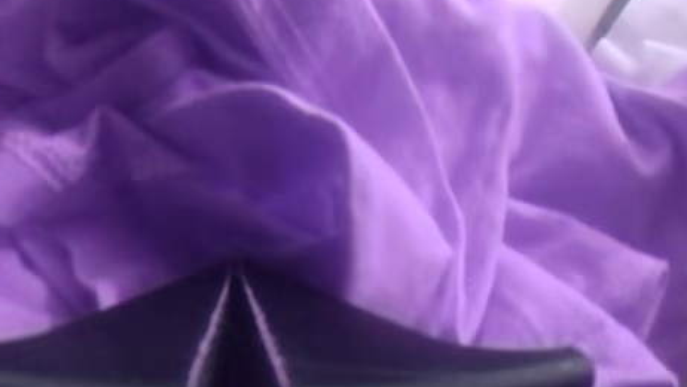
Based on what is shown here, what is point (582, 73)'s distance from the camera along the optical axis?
13.7 cm

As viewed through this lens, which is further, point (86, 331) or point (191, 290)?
point (191, 290)

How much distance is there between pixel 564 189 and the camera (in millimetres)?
137

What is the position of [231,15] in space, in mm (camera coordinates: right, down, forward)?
(-22, -36, 98)

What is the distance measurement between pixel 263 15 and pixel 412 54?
3.5cm

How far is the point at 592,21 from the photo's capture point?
7.55 inches

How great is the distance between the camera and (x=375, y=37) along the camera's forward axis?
104 millimetres

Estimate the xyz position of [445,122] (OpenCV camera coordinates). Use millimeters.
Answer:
(23, -15, 113)

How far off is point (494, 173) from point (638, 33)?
0.348 feet

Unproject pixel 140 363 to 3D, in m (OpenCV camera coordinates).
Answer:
(-0.020, 0.018, 0.048)

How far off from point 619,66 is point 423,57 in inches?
3.72

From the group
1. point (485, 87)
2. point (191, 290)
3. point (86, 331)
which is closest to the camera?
point (86, 331)

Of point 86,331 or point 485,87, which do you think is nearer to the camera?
point 86,331

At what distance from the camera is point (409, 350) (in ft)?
0.190

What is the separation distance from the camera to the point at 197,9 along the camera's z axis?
99 mm

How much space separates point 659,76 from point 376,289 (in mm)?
128

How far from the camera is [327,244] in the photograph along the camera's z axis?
0.096m

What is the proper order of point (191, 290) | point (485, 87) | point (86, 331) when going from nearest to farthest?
point (86, 331)
point (191, 290)
point (485, 87)

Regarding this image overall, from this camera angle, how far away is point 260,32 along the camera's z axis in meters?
0.099

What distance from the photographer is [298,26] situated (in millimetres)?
101

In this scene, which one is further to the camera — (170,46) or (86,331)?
(170,46)

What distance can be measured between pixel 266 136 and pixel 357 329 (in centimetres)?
4.4

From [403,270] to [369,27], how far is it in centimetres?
5.0
